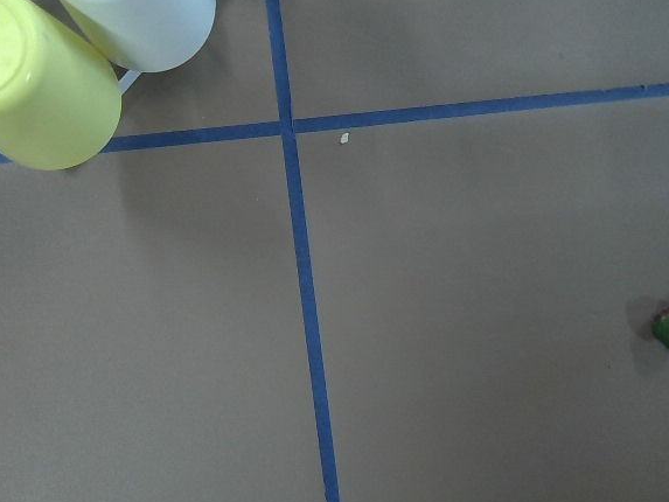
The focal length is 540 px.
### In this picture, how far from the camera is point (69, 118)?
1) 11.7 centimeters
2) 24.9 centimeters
2) 24.9 centimeters

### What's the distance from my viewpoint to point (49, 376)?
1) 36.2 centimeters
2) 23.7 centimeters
1) 36.2 centimeters

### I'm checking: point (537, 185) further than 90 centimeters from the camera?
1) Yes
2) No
2) No

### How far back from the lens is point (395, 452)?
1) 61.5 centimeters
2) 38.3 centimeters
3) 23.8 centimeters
2) 38.3 centimeters

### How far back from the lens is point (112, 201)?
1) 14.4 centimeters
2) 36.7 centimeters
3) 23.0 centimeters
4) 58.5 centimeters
2) 36.7 centimeters

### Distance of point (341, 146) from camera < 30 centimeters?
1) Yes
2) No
2) No

